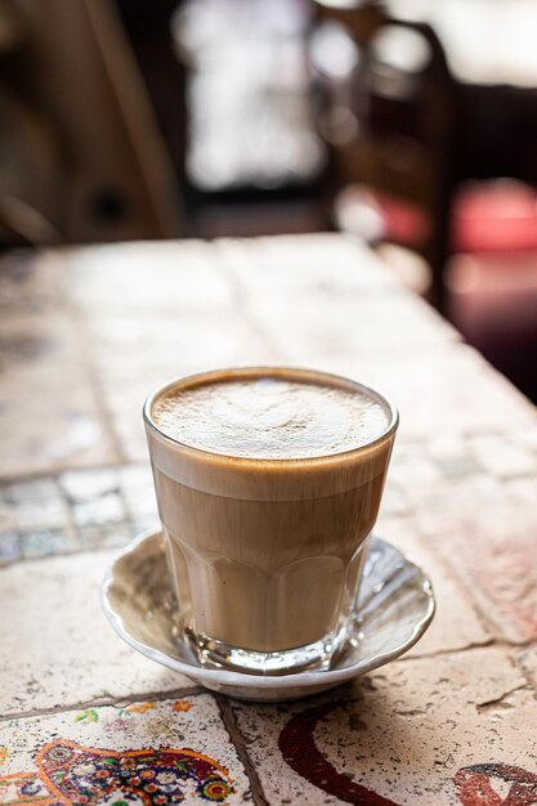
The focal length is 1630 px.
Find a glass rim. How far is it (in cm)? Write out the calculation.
Location: (269, 372)
Endpoints: (143, 406), (398, 419)
Size in the image = √((398 − 143)² + (419 − 406)²) = 255 px
Actual size ≈ 9.4 cm
Depth = focal length × actual size / size in the image = 1630 × 9.4 / 255 = 60.1 cm
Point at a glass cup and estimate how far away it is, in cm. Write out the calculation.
Location: (265, 537)
Endpoints: (263, 674), (273, 367)
Size in the image = √((273 − 263)² + (674 − 367)²) = 307 px
Actual size ≈ 10.4 cm
Depth = focal length × actual size / size in the image = 1630 × 10.4 / 307 = 55.2 cm
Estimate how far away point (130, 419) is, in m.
0.789
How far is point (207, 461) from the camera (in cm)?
53.1
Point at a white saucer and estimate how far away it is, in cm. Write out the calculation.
Location: (365, 650)
Endpoints: (107, 617), (426, 625)
Size in the image = √((426 − 107)² + (625 − 617)²) = 319 px
Actual size ≈ 11.4 cm
Depth = focal length × actual size / size in the image = 1630 × 11.4 / 319 = 58.3 cm
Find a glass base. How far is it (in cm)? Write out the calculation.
Location: (265, 658)
Endpoints: (195, 653), (338, 654)
Size in the image = √((338 − 195)² + (654 − 653)²) = 143 px
Actual size ≈ 4.9 cm
Depth = focal length × actual size / size in the image = 1630 × 4.9 / 143 = 55.9 cm
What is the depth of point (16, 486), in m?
0.712
